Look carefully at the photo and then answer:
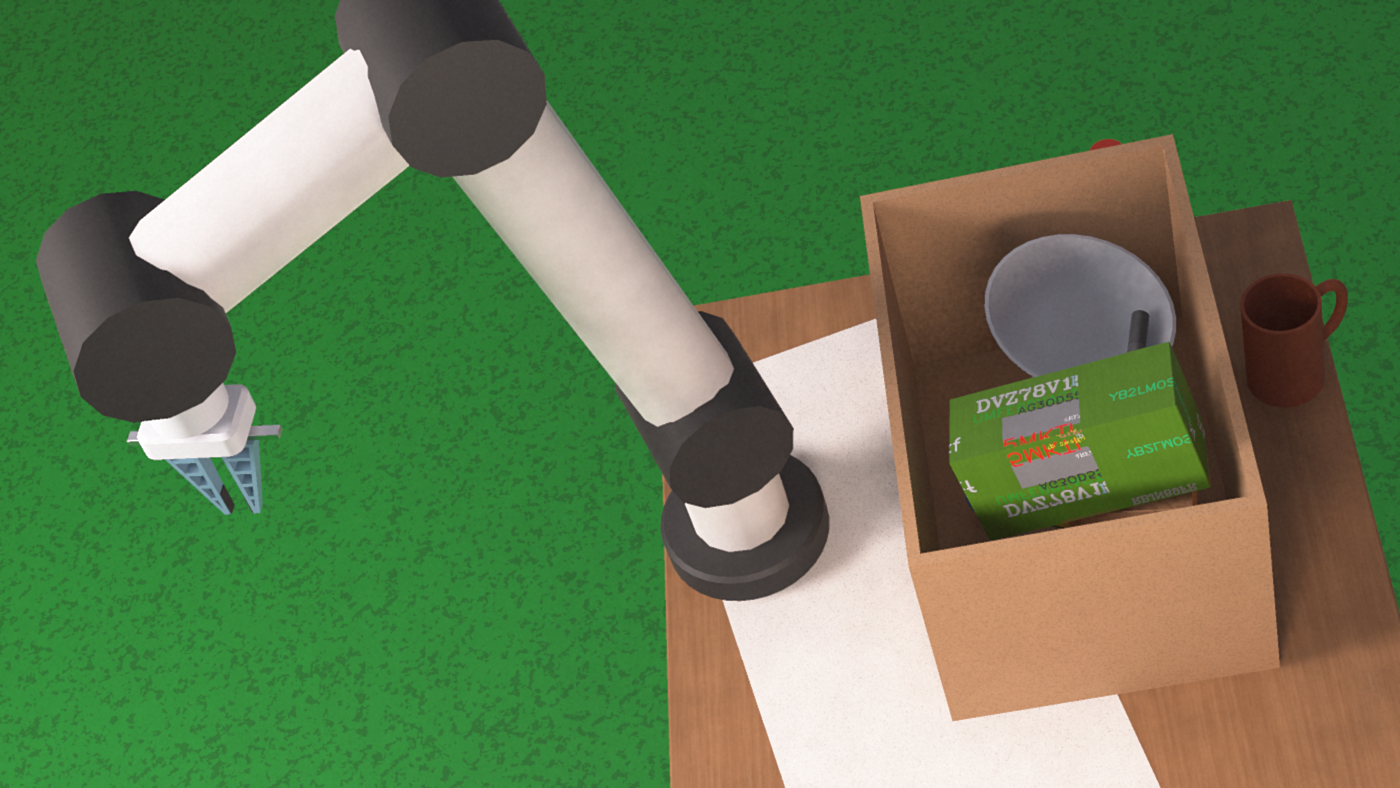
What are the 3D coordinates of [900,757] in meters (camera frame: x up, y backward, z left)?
(-0.289, -1.901, -0.160)

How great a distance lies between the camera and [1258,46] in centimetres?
360.6

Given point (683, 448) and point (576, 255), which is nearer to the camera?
point (576, 255)

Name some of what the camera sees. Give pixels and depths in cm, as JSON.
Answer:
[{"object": "mug", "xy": [1287, 336], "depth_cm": 195.5}, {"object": "bowl", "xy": [1073, 302], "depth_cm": 195.8}]

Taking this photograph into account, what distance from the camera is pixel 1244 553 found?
1753 millimetres

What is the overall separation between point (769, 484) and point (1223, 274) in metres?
0.473

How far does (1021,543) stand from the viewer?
1.735 m

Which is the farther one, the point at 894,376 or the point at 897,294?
the point at 897,294

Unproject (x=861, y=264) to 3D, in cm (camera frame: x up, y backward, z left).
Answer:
(19.1, -351.3, -23.8)

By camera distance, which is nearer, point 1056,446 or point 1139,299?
point 1056,446

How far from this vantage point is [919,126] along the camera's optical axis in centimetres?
366.3

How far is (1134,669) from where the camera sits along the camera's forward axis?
6.119ft

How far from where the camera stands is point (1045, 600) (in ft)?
5.860

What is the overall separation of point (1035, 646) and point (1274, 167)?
5.875ft

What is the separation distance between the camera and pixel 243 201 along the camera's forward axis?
1.578 meters

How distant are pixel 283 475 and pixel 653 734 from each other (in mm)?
768

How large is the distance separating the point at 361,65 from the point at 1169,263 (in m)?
0.801

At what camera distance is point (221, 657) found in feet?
10.918
